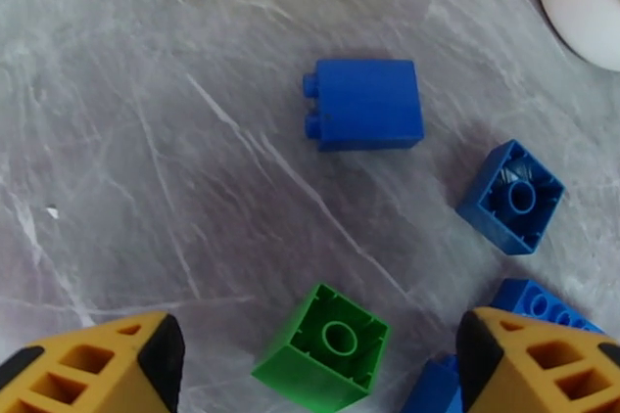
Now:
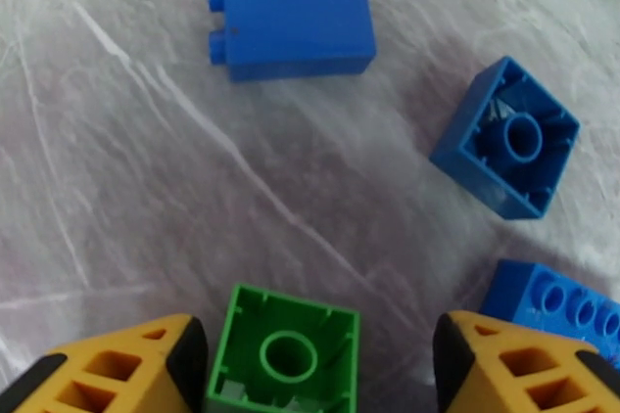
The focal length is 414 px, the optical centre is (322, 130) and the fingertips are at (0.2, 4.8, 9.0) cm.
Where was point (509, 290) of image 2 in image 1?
[508, 300]
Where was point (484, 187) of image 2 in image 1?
[493, 231]
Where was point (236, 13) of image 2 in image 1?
[328, 103]
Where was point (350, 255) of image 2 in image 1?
[397, 277]
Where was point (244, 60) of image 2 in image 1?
[333, 137]
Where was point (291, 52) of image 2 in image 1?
[367, 135]
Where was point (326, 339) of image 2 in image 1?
[366, 336]
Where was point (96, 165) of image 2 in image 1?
[211, 206]
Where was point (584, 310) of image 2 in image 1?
[562, 318]
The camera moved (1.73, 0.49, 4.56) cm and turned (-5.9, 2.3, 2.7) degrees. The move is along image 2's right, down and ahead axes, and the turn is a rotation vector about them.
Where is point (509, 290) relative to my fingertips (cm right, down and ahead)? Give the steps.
Same point in image 1: (508, 300)
Lens distortion: too large to triangulate
Depth by eye: about 9.9 cm
Right of the camera: about 5.2 cm
Down from the camera: about 4.4 cm
Offset = (right, down, depth) - fingertips = (5.2, 4.4, 9.9) - (0.2, 4.8, 9.0) = (5.0, -0.4, 0.9) cm
Would the fingertips close on that exact spot? maybe
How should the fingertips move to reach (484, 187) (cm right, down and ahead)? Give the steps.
Same point in image 1: (493, 231)
Lens distortion: too large to triangulate
Depth by eye: about 10.2 cm
Right of the camera: about 4.3 cm
Down from the camera: about 1.5 cm
Offset = (right, down, depth) - fingertips = (4.3, 1.5, 10.2) - (0.2, 4.8, 9.0) = (4.1, -3.3, 1.2) cm
Would the fingertips close on that exact spot? no
